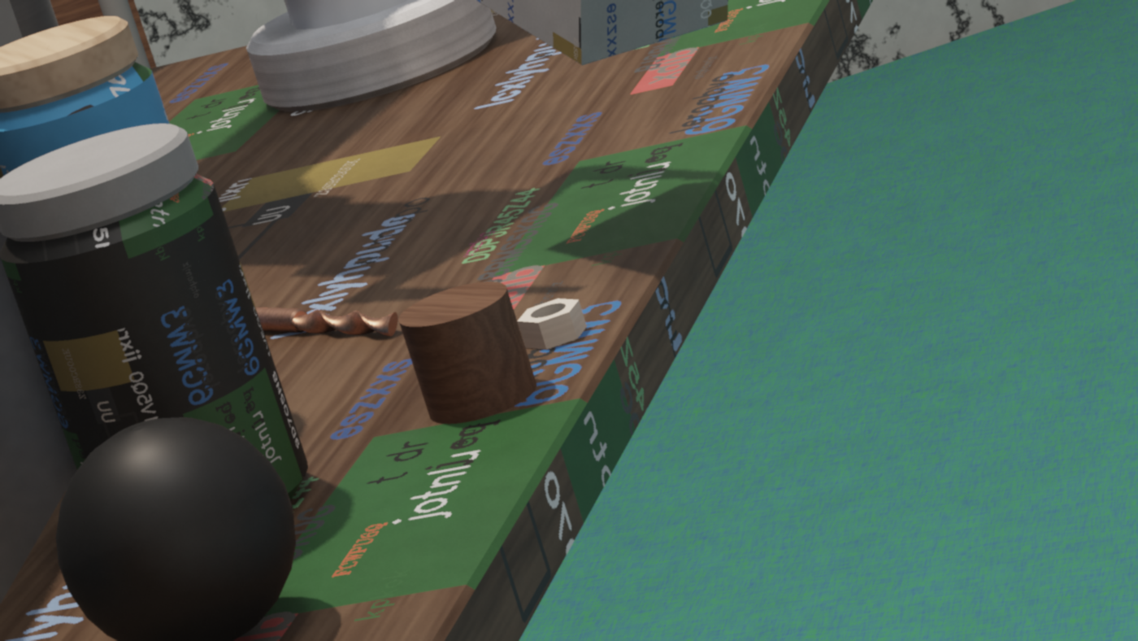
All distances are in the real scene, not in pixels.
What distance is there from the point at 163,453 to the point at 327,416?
20.2 centimetres

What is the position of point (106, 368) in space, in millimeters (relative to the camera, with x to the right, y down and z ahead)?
(-139, 14, 931)

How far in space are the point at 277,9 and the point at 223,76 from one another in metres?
2.855

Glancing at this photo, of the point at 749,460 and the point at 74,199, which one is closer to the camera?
the point at 74,199

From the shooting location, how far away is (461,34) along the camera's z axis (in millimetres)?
1507

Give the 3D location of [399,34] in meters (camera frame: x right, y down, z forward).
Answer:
(-0.082, -0.138, 1.488)

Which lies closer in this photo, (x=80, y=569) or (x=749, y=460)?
(x=80, y=569)

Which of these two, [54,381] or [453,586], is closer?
[453,586]

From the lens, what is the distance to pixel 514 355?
3.268 feet

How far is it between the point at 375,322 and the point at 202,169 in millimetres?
368

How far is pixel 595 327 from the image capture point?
41.34 inches

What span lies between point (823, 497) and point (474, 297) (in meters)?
2.132

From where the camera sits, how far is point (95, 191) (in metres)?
0.917

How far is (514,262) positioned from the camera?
1.154 meters

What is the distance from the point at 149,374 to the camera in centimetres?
93.1

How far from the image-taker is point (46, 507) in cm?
102.5

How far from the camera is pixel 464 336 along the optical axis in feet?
3.233

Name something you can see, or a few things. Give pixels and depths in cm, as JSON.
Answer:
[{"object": "nut", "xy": [552, 324], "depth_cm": 104.0}, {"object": "cylinder", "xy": [467, 352], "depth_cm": 98.7}]
